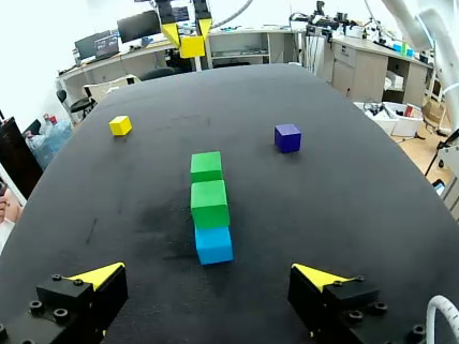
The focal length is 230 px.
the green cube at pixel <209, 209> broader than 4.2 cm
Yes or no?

No

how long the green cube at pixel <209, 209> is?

4.1 cm

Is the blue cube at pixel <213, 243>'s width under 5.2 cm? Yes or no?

Yes

